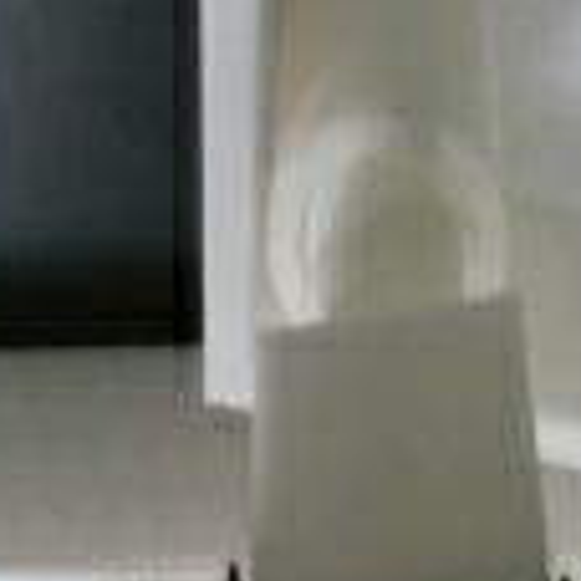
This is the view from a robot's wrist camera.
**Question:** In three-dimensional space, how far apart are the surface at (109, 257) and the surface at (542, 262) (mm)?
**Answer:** 85mm

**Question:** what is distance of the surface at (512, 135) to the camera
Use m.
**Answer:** 0.137m

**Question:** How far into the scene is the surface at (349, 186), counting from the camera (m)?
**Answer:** 0.089m

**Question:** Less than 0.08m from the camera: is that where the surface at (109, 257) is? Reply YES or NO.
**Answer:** NO

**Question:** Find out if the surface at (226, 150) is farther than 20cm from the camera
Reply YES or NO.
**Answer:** NO

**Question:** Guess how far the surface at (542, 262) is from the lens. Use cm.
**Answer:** 14.3cm

